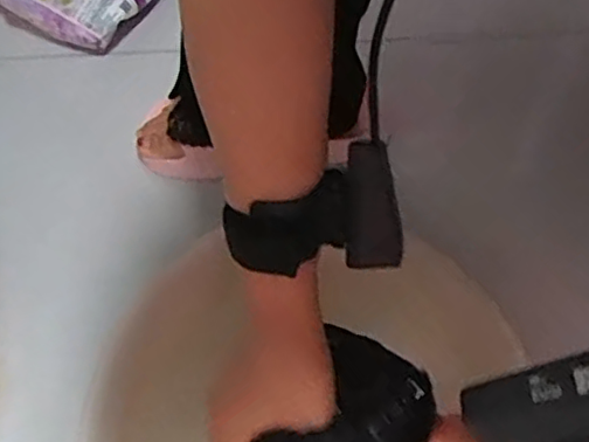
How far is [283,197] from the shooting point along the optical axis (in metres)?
0.362

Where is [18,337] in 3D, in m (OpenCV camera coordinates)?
(-0.248, 0.102, 0.633)

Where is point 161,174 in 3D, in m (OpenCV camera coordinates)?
(-0.133, -0.048, 0.691)

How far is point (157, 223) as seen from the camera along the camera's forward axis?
2.266 ft

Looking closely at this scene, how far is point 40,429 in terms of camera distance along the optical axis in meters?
0.608

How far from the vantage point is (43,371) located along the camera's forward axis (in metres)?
0.628

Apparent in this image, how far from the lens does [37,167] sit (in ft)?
2.407

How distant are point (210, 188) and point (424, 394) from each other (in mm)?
351

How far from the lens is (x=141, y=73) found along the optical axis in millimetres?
777

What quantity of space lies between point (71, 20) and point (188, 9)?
0.463 m

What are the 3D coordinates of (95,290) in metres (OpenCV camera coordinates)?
(-0.188, 0.063, 0.661)

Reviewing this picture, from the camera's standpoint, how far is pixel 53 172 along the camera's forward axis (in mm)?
730

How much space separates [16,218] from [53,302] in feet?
0.373

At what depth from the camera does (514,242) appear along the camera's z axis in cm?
90.6

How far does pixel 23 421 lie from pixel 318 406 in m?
0.338

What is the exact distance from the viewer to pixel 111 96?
76.7 cm
